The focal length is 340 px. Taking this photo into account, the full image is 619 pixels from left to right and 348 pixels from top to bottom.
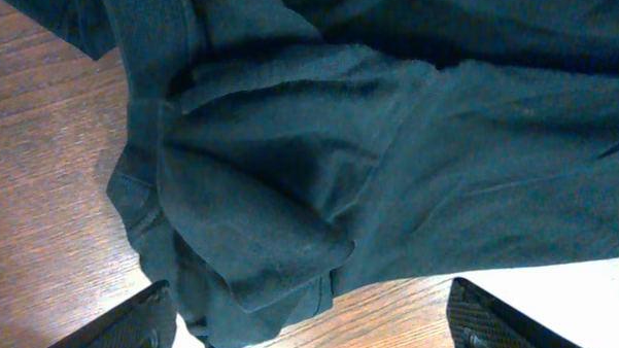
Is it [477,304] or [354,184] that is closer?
[477,304]

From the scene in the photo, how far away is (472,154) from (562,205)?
6.6cm

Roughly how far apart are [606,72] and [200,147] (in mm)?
188

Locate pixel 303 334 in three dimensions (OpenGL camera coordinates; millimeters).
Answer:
(-4, -93, -192)

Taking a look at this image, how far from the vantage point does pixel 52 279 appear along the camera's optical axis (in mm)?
163

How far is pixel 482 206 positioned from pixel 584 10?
9.7 cm

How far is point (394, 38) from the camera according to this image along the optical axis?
14.1cm

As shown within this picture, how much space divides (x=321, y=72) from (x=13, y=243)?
0.526 ft

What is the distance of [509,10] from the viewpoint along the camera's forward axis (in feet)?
0.467

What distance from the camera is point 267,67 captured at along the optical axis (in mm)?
127

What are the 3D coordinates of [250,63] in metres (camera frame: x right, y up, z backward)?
(-0.022, 0.042, -0.128)

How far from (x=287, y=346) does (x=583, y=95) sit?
0.204 meters

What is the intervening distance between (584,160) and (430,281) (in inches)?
3.96

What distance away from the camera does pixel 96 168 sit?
0.147 m

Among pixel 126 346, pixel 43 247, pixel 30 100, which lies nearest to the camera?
pixel 126 346

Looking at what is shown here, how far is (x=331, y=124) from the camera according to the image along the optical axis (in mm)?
139

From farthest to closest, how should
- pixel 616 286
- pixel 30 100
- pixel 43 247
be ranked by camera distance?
pixel 616 286
pixel 43 247
pixel 30 100

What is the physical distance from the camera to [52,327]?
173 millimetres

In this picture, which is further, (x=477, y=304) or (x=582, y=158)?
(x=582, y=158)

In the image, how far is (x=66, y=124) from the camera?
0.139m

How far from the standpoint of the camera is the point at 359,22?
13.8 cm

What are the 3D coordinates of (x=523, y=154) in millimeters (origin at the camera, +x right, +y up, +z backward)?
(104, 9, -159)

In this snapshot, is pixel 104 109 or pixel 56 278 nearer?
pixel 104 109
